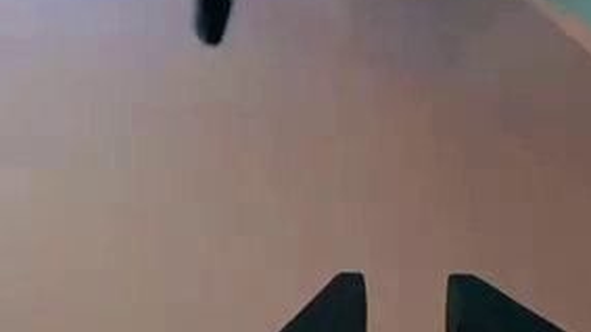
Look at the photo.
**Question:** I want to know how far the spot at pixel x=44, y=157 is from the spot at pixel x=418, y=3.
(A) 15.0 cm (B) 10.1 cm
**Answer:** (A)

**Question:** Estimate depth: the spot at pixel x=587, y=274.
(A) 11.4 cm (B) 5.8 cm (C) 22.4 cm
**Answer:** (C)

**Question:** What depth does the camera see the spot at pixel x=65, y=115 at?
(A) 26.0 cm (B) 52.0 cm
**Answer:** (A)

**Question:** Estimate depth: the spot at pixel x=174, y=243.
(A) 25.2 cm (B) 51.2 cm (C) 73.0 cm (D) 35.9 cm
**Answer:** (A)

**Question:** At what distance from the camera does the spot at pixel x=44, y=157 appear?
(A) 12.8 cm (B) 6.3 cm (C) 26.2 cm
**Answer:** (C)

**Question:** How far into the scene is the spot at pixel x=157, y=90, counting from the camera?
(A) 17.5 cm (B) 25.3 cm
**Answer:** (B)

